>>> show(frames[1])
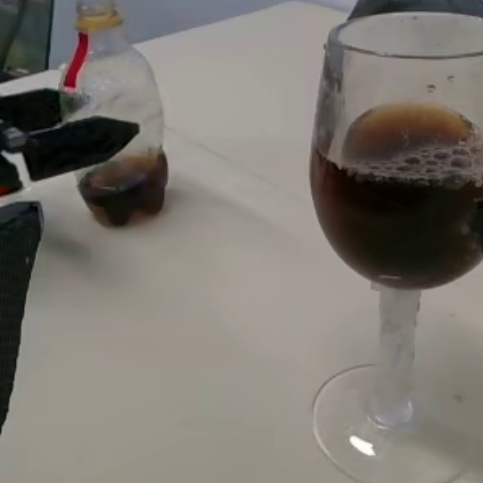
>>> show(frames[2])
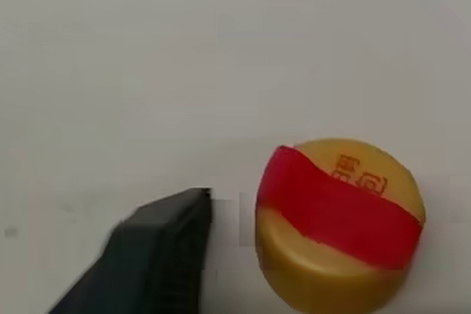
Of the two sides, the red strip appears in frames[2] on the right.
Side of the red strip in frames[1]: left.
